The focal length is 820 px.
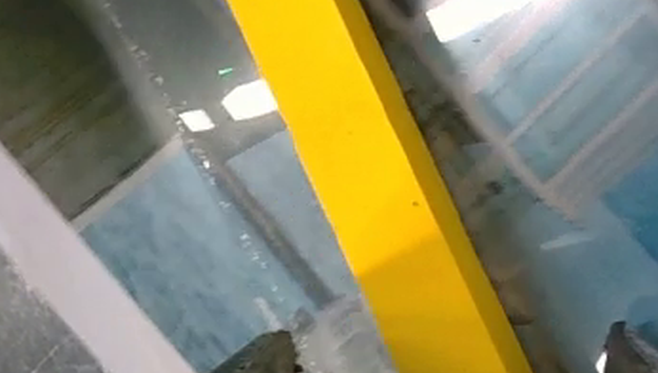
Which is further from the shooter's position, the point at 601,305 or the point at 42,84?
the point at 42,84

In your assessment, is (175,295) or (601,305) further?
(175,295)

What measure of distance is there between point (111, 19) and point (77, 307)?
0.256 feet

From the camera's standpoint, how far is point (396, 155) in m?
0.145

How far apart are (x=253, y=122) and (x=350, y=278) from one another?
0.135 feet

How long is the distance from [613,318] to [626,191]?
0.079 feet

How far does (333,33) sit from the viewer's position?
149 mm

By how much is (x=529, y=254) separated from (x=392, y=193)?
31 millimetres

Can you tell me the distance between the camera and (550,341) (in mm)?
153

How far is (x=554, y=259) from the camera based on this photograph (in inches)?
5.96

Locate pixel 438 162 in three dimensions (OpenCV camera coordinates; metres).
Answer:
(0.022, -0.005, 0.164)

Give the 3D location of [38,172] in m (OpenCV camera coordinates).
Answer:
(-0.076, -0.003, 0.235)

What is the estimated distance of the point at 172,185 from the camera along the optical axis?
20.6cm

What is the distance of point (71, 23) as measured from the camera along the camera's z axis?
22.0 centimetres

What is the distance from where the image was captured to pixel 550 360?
0.503ft

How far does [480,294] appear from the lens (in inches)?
5.70

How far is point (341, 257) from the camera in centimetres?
17.8

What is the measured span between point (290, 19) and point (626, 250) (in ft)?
0.242

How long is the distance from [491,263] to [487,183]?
0.052 ft

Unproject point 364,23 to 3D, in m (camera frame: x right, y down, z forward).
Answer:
(0.007, -0.030, 0.155)
